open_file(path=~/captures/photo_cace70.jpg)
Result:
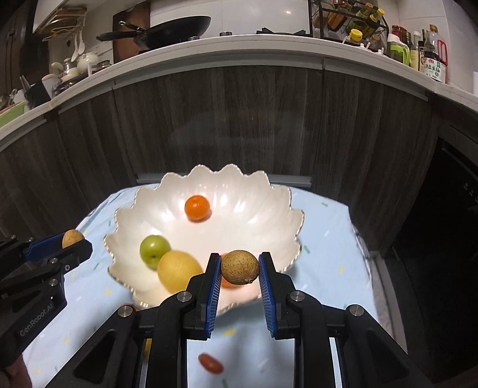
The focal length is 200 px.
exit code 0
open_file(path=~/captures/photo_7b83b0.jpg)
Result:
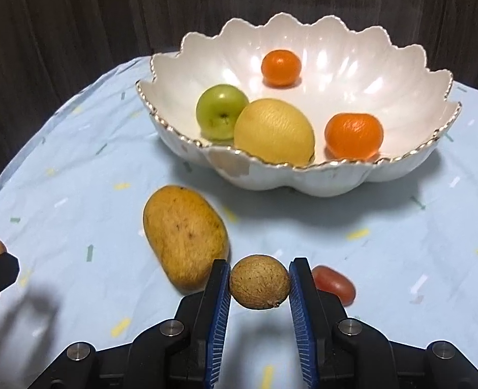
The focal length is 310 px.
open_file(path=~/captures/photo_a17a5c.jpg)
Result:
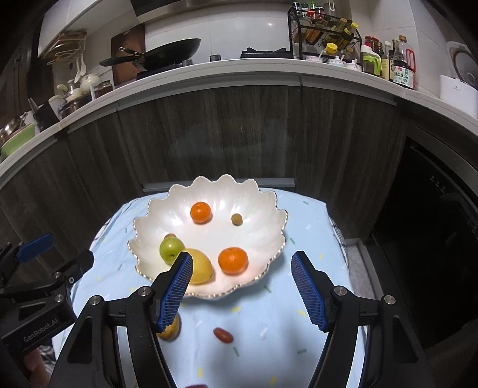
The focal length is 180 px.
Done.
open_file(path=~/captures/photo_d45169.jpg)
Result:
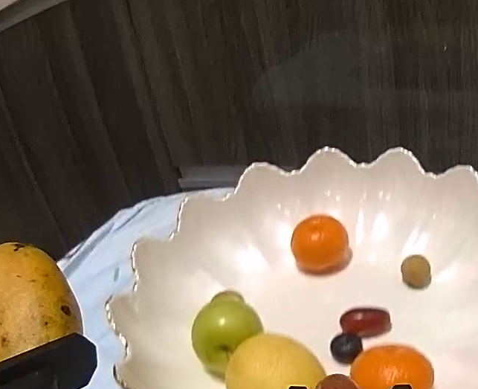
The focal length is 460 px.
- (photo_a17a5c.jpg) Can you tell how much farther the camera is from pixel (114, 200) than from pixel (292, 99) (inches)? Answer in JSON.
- {"estimate_in": 10.4}
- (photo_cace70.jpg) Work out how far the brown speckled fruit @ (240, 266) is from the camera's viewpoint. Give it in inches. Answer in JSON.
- {"estimate_in": 4.2}
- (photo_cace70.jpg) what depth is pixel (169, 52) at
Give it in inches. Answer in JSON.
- {"estimate_in": 14.6}
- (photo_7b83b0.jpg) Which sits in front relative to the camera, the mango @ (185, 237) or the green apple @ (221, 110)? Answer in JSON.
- {"estimate": "mango"}
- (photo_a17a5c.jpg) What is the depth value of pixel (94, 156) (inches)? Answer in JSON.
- {"estimate_in": 22.0}
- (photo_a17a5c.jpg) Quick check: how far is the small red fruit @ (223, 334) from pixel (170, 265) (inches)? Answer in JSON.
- {"estimate_in": 6.0}
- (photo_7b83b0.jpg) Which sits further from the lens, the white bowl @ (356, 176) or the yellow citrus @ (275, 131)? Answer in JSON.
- {"estimate": "yellow citrus"}
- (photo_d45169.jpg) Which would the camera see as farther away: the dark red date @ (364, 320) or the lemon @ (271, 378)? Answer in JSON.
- {"estimate": "dark red date"}
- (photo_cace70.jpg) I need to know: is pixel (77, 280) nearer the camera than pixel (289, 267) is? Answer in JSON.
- {"estimate": false}
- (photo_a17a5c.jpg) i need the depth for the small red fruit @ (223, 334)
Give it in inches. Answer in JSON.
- {"estimate_in": 8.0}
